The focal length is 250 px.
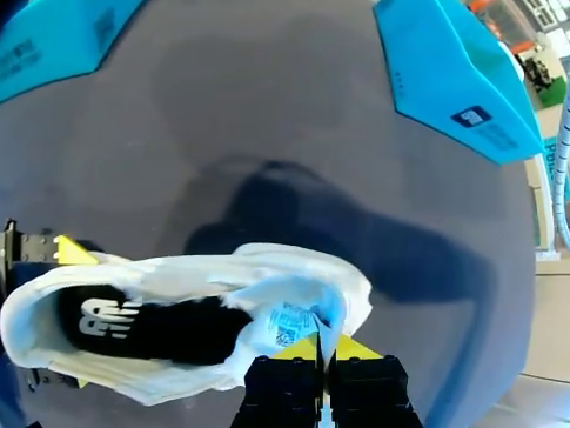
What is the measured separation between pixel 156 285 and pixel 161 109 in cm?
16.9

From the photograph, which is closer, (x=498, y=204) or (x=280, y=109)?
(x=280, y=109)

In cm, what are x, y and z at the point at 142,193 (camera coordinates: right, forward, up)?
(-13.1, 19.9, 2.2)

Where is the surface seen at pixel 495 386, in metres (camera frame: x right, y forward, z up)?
(0.506, 0.328, -0.422)

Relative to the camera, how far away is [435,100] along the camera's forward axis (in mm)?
268

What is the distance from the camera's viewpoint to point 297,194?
24.6 centimetres

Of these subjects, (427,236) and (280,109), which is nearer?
(280,109)

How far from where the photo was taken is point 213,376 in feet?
0.51

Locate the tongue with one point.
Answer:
(289, 323)

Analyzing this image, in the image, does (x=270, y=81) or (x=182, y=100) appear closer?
(x=182, y=100)

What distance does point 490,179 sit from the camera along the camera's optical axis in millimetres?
395

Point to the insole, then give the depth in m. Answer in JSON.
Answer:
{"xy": [125, 321], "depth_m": 0.148}

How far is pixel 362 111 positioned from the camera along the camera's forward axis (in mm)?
292

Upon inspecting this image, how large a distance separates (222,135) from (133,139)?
92mm

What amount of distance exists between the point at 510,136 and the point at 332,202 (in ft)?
1.23

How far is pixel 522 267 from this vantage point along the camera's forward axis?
42.0 centimetres

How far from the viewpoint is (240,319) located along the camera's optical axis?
0.16m

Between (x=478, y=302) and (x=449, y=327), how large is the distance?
0.341 feet

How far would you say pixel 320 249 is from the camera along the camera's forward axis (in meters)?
0.24
